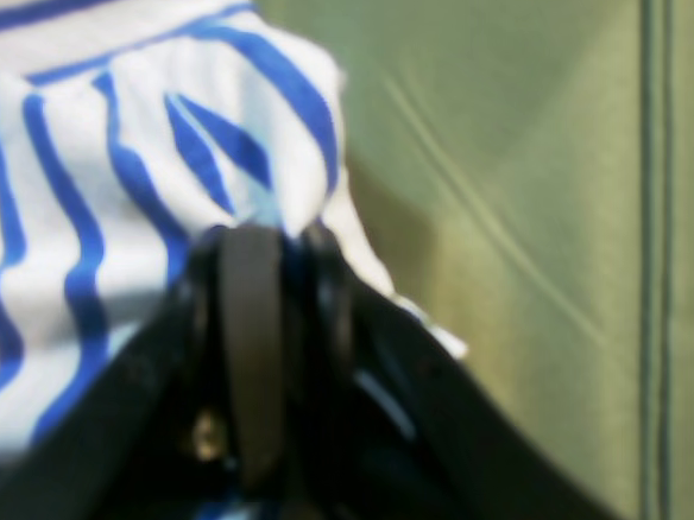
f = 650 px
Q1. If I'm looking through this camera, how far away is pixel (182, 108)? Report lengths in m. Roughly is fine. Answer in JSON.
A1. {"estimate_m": 0.14}

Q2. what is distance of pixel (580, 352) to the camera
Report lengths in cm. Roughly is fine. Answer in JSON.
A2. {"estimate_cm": 16}

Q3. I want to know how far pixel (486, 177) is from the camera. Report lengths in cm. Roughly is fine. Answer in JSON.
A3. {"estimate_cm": 18}

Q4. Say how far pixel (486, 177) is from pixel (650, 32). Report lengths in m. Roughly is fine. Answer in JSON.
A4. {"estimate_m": 0.07}

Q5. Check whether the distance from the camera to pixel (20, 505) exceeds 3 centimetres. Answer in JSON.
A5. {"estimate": true}

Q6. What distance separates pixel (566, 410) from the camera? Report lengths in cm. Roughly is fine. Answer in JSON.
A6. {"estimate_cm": 15}

